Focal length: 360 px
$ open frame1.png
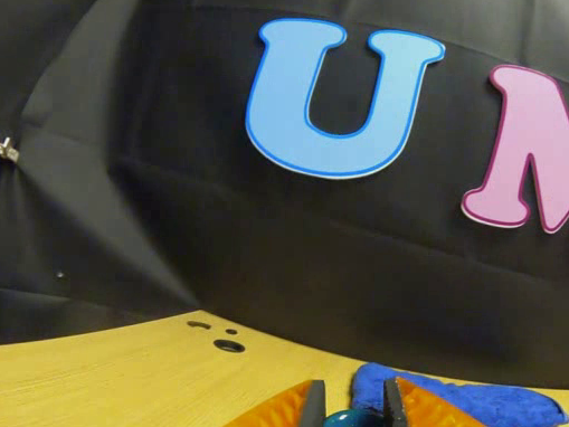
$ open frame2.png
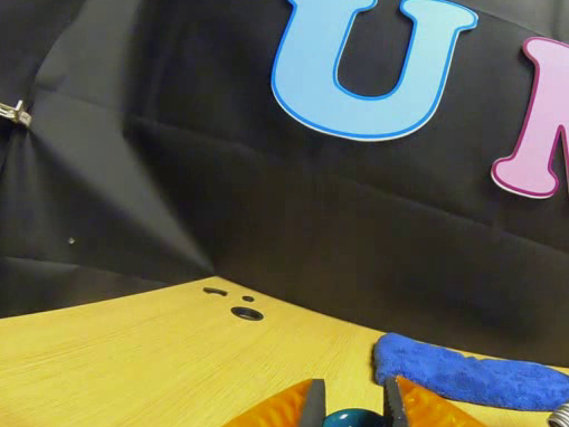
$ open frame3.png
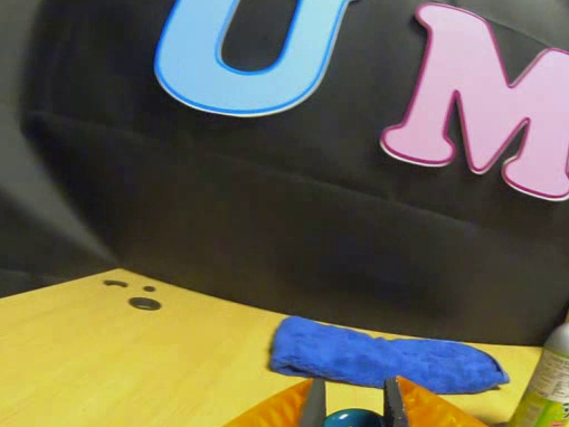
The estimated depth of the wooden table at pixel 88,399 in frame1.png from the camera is 27 centimetres.
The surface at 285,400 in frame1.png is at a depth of 12 centimetres.
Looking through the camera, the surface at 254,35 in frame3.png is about 53 centimetres away.
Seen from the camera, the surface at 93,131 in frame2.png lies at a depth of 61 centimetres.
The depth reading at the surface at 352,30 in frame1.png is 60 centimetres.
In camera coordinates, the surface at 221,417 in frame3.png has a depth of 28 centimetres.
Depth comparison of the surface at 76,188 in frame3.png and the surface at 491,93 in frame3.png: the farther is the surface at 76,188 in frame3.png.
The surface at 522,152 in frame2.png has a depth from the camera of 47 centimetres.
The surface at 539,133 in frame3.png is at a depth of 47 centimetres.
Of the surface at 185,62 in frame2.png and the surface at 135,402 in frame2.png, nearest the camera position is the surface at 135,402 in frame2.png.
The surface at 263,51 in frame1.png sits 64 centimetres from the camera.
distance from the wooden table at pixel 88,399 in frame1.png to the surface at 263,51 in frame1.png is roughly 69 centimetres
